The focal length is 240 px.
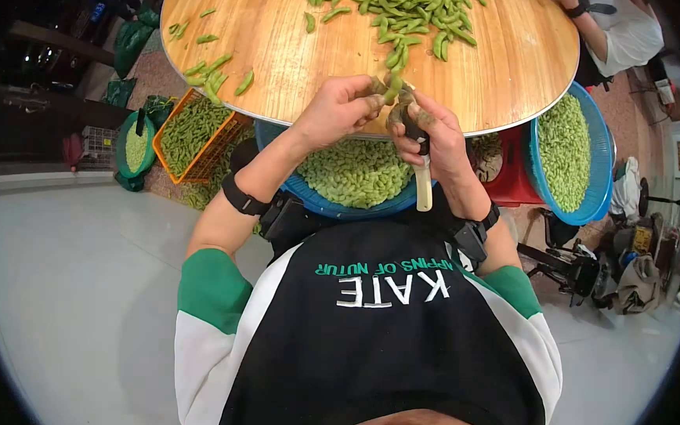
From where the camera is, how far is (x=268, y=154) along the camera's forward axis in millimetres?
262

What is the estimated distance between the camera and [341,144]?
1.760 ft

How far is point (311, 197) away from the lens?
494mm

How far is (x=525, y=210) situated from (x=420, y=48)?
1.141 m

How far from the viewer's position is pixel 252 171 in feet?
0.878

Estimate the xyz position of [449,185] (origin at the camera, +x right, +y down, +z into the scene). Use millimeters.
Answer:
(142, -35, 289)

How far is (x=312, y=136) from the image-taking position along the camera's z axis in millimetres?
247

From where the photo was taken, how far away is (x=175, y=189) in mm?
1149

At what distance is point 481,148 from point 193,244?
1.189m

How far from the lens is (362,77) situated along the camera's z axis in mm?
245

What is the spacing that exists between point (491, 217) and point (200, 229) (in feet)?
1.300

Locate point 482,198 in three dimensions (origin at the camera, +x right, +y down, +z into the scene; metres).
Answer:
(0.195, -0.017, 0.286)

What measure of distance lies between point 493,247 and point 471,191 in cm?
11.4

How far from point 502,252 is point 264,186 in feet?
1.183

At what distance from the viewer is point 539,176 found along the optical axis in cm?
42.8

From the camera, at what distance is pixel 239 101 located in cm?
33.3

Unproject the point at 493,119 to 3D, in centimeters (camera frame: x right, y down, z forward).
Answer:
(24.2, -14.2, 30.2)
